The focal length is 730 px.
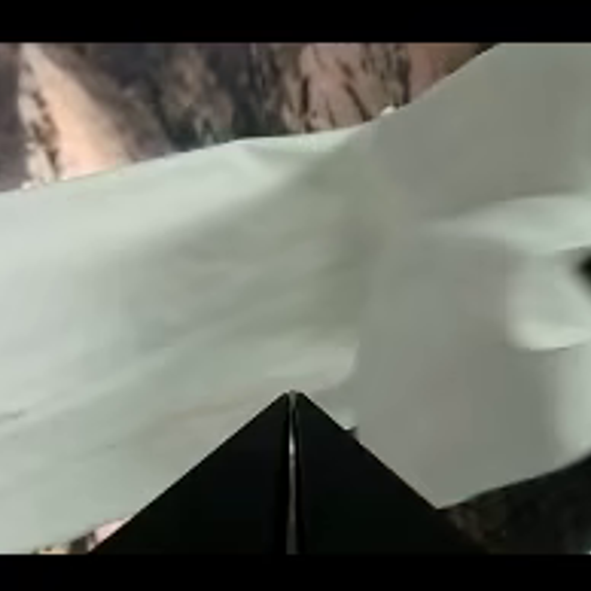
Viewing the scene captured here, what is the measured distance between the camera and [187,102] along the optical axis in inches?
18.60

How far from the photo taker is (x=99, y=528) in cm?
41.5

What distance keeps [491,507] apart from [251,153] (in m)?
0.338

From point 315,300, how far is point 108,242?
0.488ft

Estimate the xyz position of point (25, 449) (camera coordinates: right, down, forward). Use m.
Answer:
(-0.148, 0.085, 0.399)

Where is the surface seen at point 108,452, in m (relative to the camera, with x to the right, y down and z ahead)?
(-0.109, 0.091, 0.422)

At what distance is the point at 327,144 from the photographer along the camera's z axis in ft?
1.725

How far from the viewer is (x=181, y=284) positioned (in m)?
0.456

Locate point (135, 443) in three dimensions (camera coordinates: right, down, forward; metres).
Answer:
(-0.095, 0.088, 0.431)

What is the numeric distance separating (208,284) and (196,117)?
0.109 metres

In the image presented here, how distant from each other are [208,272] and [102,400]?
10.5cm

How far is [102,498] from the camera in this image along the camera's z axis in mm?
418

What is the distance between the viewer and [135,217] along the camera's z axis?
44.5 cm

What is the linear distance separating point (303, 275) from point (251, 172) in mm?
78

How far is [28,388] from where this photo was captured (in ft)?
1.320

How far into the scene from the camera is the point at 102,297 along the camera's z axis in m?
0.429

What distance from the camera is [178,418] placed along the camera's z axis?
447 mm

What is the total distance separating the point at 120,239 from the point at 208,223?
0.060 meters
